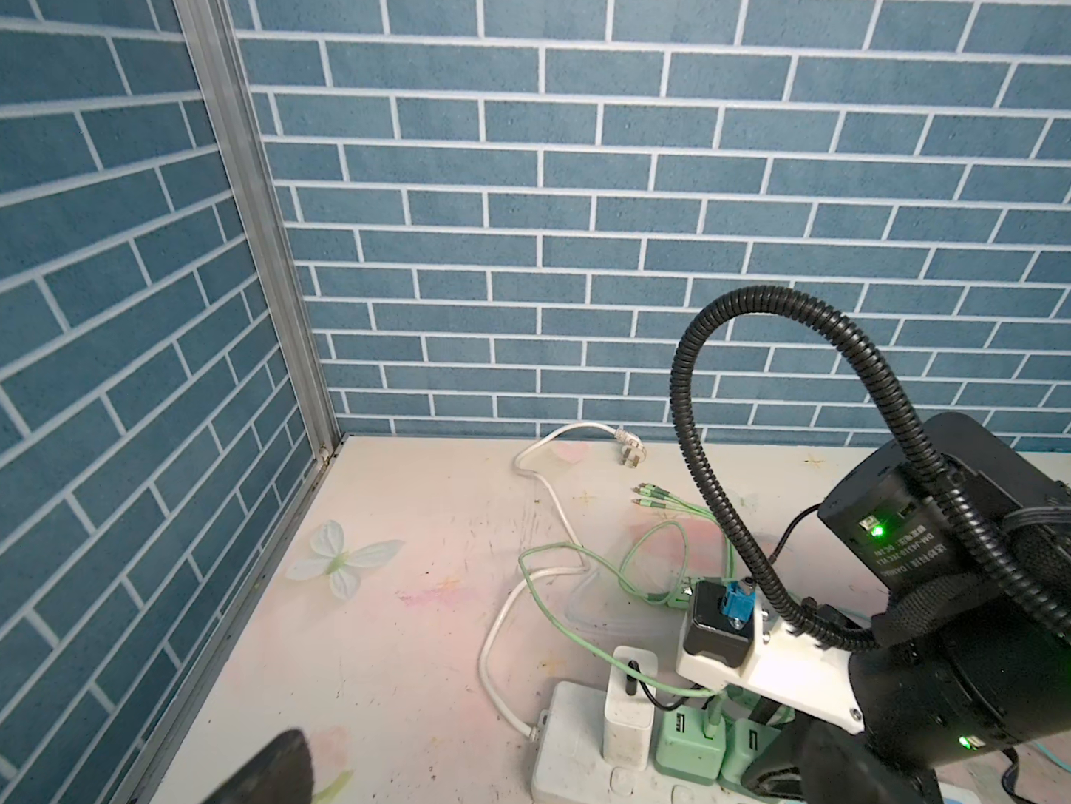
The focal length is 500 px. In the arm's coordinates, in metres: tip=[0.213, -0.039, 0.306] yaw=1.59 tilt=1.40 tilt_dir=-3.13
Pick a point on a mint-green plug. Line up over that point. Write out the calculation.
Mint-green plug: pixel (753, 746)
Spot straight below the gripper: below the picture
Offset right in the picture ~ 0.144 m
Offset up in the picture ~ 0.108 m
Picture right, in the arm's axes = (cos(yaw), sin(yaw)) = (cos(1.59), sin(1.59)) = (-0.019, 1.000)
Picture up, in the arm's axes = (-sin(yaw), cos(yaw)) = (-1.000, -0.019)
Move = offset right * picture right + offset up * picture up = 0.144 * (-0.019, 1.000) + 0.108 * (-1.000, -0.019) = (-0.111, 0.142) m
New position = tip + move = (0.213, -0.039) + (-0.111, 0.142) = (0.102, 0.103) m
Distance to move = sqrt((-0.111)**2 + 0.142**2) = 0.180 m
Lined up before the move (within 0.02 m)? 0.180 >= 0.02, so no
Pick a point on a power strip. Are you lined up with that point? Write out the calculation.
Power strip: pixel (629, 789)
Spot straight below the gripper: below the picture
Offset right in the picture ~ 0.071 m
Offset up in the picture ~ 0.108 m
Picture right, in the arm's axes = (cos(yaw), sin(yaw)) = (cos(1.59), sin(1.59)) = (-0.019, 1.000)
Picture up, in the arm's axes = (-sin(yaw), cos(yaw)) = (-1.000, -0.019)
Move = offset right * picture right + offset up * picture up = 0.071 * (-0.019, 1.000) + 0.108 * (-1.000, -0.019) = (-0.109, 0.069) m
New position = tip + move = (0.213, -0.039) + (-0.109, 0.069) = (0.104, 0.030) m
Distance to move = sqrt((-0.109)**2 + 0.069**2) = 0.129 m
Lined up (within 0.02 m)? 0.129 >= 0.02, so no
